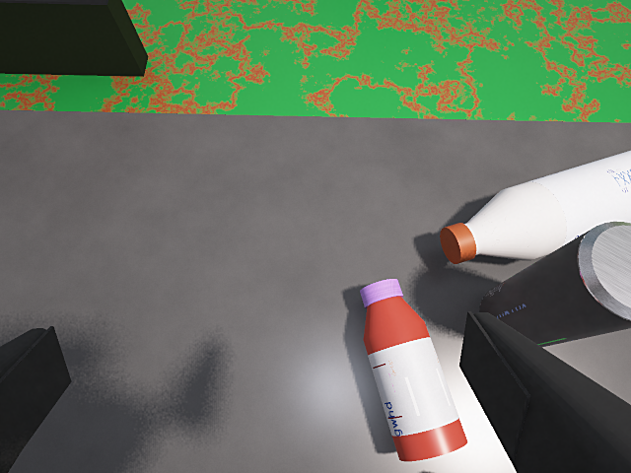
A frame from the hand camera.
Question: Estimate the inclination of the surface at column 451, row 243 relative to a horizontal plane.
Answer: 90°

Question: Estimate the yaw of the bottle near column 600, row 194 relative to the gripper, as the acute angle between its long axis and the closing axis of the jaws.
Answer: 16°

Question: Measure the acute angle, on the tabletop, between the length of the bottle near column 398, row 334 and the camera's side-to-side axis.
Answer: 75°

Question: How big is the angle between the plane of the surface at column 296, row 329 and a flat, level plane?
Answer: 0°

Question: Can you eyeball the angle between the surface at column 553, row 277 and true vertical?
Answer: 0°

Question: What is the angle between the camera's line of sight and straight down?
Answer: 22°

